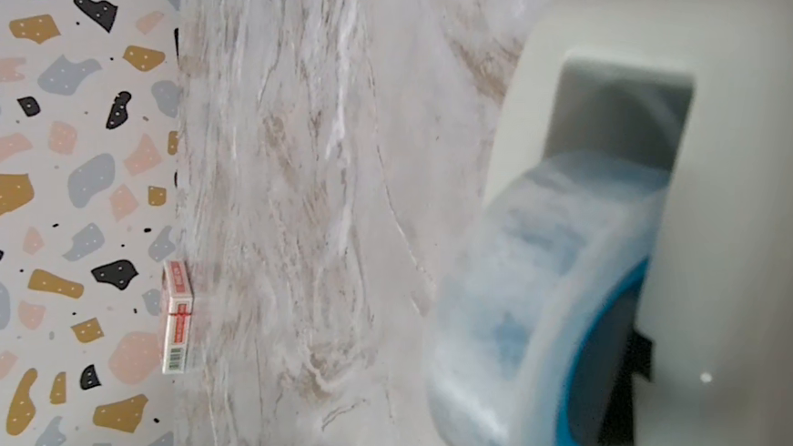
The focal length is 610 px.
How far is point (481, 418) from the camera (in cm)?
7.2
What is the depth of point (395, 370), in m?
0.232
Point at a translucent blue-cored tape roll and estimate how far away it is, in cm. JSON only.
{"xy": [521, 332], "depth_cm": 6.8}
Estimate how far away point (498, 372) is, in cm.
7.0
